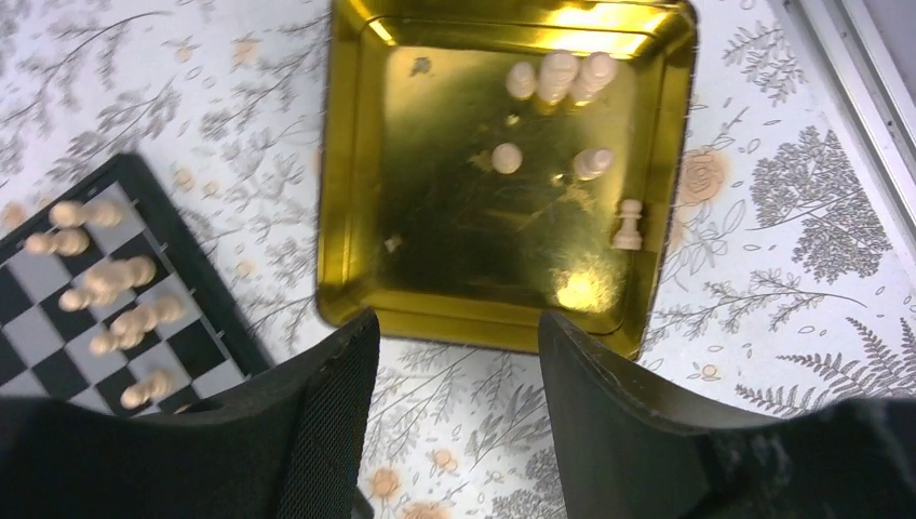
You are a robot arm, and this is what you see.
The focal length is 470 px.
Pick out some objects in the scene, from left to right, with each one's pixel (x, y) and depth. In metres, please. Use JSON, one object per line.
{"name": "white chess piece", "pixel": [66, 242], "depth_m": 0.277}
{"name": "white chess piece", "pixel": [71, 300], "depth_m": 0.266}
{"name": "white chess piece", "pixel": [103, 213], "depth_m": 0.273}
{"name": "white chess piece", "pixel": [106, 342], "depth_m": 0.267}
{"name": "white chess piece", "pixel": [116, 276], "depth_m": 0.261}
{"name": "white chess piece", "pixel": [142, 319], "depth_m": 0.256}
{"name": "white chess piece", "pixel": [158, 384], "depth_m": 0.288}
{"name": "black and white chessboard", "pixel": [210, 350], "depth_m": 0.291}
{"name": "gold metal tray", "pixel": [454, 209], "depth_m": 0.276}
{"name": "white chess piece", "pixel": [507, 157], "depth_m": 0.259}
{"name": "white chess piece", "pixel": [521, 82], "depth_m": 0.238}
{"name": "white chess piece", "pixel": [558, 69], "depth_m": 0.208}
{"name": "white chess piece", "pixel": [590, 163], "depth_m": 0.238}
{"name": "white chess piece", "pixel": [597, 70], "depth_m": 0.211}
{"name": "white chess piece", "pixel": [629, 237], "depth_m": 0.254}

